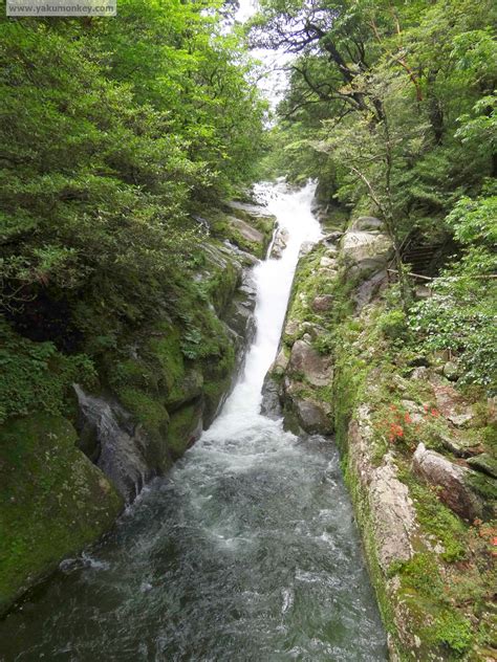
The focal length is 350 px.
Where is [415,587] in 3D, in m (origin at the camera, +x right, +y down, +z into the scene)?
(1.94, 2.97, 4.11)

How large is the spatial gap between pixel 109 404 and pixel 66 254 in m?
3.29

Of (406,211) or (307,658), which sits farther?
(406,211)

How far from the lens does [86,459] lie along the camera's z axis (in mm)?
5551

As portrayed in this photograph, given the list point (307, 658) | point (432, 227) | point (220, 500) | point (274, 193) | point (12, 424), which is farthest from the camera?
point (274, 193)

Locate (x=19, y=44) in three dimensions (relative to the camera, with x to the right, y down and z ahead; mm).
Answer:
(-2454, -3072, 3801)

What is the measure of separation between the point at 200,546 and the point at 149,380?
3.19 metres

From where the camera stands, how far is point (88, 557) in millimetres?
5156

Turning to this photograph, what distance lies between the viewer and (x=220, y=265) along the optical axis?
39.0ft

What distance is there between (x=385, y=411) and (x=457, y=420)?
1.22 meters

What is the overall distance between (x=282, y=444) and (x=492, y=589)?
17.0 ft

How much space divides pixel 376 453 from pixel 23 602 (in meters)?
5.39

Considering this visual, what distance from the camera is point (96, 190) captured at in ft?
15.5

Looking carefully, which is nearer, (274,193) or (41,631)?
(41,631)

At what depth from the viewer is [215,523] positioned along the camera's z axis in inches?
243

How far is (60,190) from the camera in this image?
166 inches

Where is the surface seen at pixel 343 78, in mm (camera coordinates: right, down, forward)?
(4442, -11854, 16609)

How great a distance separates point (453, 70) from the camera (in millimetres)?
9703

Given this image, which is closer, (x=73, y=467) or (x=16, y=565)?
(x=16, y=565)

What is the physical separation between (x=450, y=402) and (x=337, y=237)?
11238 mm

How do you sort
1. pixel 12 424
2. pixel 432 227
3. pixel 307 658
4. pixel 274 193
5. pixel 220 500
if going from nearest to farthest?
pixel 307 658 < pixel 12 424 < pixel 220 500 < pixel 432 227 < pixel 274 193

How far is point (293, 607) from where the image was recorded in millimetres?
4688

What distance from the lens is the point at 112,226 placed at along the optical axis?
5.47 meters
